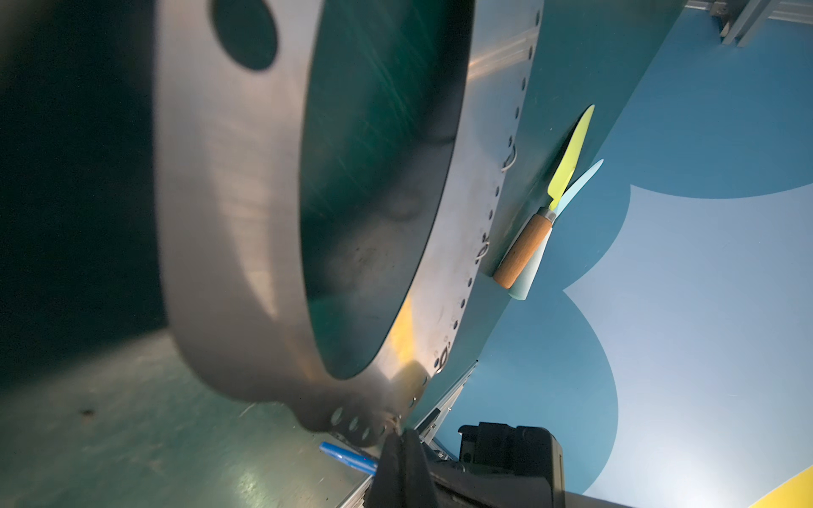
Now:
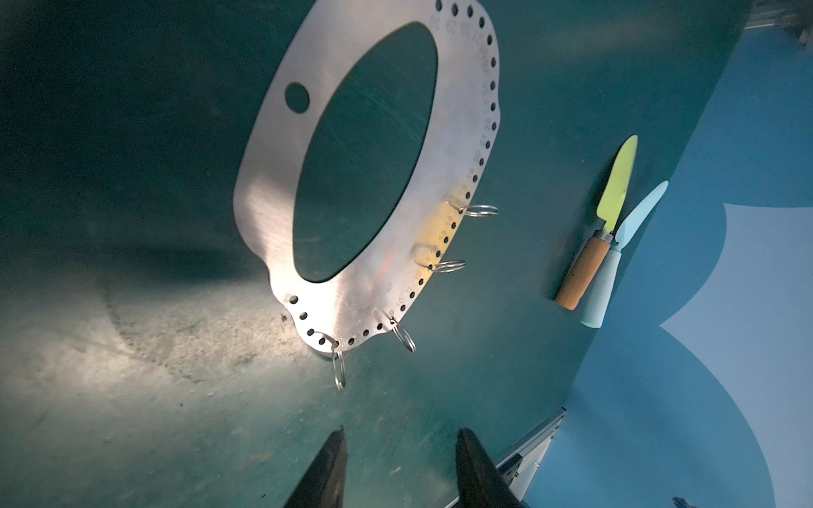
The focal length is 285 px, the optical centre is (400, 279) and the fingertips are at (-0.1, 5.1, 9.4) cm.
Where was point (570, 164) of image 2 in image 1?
[541, 132]
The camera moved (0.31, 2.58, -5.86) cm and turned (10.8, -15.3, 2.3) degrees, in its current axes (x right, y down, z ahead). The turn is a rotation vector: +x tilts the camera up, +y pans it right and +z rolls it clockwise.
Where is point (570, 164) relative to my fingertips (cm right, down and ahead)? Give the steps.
Same point in image 1: (541, 132)
Lens distortion: small
Corrected for the turn = (541, 132) rotated by (-10.8, 15.3, -2.3) degrees = (628, 168)
Disparity in x = 628 - 570 = 58 px
Pixels from centre = 628 - 400 = 228 px
Depth = (focal length * move right - pixels from centre * move ahead) / disparity = (285 * 0.31 - 228 * (-5.86)) / 58 = (88.35 - (-1336.08)) / 58 = 1424.43 / 58 = 24.6 cm
Right of the camera ~ 14.7 cm
Down from the camera ~ -9.4 cm
From the fingertips = (right, down, depth) - fingertips = (14.7, -9.4, 24.6) - (-0.1, 5.1, 9.4) = (14.8, -14.5, 15.2) cm
Between the fingers? no
